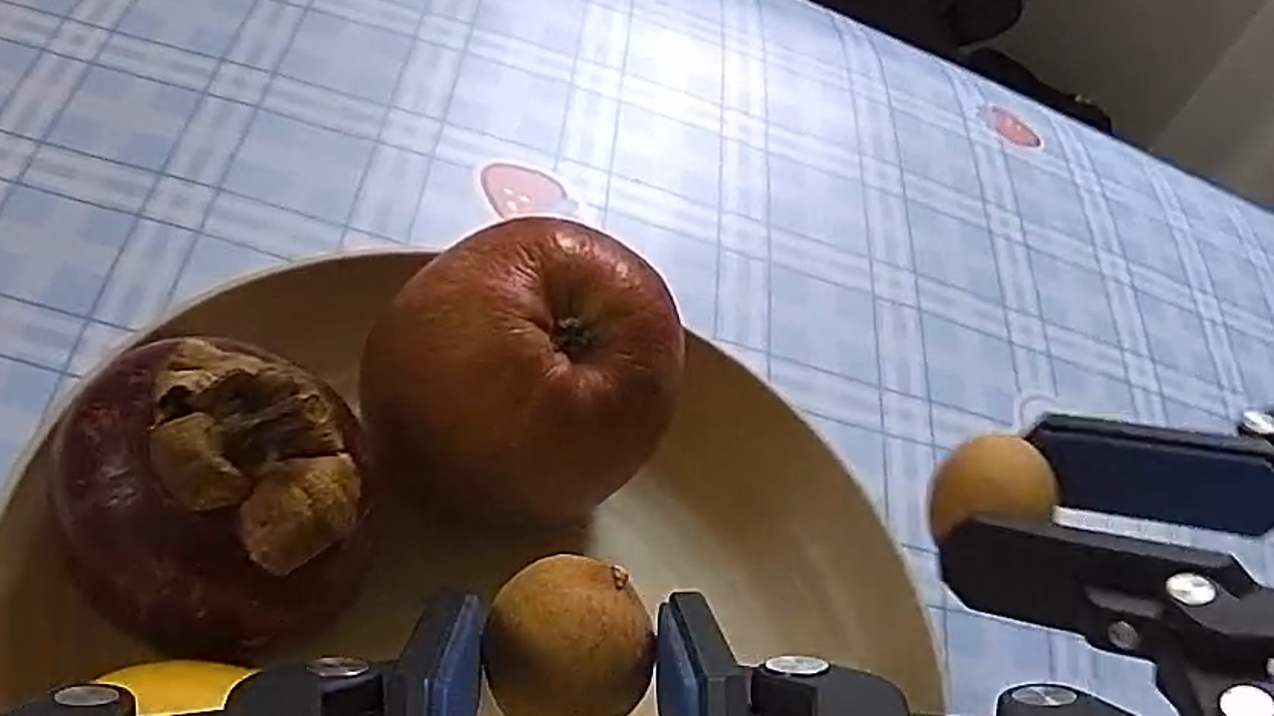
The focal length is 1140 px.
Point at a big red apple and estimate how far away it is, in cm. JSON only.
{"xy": [525, 367], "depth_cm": 20.1}
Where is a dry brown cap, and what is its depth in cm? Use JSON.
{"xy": [212, 496], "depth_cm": 16.7}
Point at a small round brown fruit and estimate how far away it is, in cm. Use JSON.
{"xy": [571, 645], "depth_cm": 14.0}
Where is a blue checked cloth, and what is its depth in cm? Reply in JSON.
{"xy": [312, 77], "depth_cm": 31.3}
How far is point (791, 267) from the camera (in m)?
0.325
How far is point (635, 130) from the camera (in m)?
0.341
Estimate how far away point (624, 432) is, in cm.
21.2
